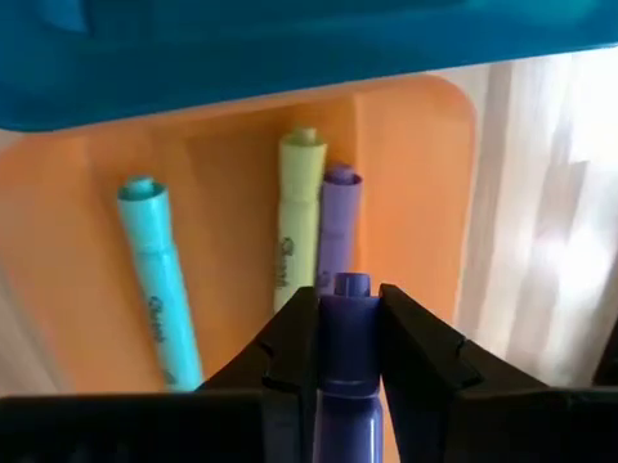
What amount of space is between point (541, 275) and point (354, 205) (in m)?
0.160

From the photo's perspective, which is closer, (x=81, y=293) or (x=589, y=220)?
(x=81, y=293)

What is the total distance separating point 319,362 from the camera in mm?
91

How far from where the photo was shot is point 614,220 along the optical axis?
0.257m

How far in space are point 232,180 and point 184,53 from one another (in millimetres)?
54

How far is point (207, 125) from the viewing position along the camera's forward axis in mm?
161

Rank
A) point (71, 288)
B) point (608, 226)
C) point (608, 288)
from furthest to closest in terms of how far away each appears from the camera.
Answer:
1. point (608, 288)
2. point (608, 226)
3. point (71, 288)

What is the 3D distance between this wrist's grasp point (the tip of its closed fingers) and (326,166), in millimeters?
86

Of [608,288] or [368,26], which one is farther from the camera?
[608,288]

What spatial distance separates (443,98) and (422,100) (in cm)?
1.0

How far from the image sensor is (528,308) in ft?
0.910

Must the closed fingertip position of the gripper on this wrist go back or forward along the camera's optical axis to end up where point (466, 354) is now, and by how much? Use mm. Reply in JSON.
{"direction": "back", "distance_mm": 40}

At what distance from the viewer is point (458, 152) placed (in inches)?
7.81

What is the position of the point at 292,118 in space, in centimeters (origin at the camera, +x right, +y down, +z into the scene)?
(-0.6, -4.5, 16.8)

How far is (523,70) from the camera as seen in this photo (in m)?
0.186

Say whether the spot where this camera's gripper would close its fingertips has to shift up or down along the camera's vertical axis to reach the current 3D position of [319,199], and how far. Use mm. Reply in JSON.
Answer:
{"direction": "up", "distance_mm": 31}

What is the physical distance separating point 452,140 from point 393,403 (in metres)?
0.142

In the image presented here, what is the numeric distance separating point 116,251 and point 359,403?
12.9 centimetres

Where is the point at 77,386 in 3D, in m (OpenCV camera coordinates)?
(-0.115, 0.077, 0.207)

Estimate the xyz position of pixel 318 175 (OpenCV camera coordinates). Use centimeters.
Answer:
(0.4, -2.3, 16.8)

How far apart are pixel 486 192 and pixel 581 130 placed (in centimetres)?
5.8

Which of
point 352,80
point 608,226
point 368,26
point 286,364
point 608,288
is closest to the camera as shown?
point 286,364

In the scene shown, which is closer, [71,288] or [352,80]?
[352,80]

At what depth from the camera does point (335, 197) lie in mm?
172

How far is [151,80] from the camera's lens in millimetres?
107

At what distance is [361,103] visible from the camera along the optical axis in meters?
0.173

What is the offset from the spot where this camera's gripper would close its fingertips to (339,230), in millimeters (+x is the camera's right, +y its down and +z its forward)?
(2, -18, 71)
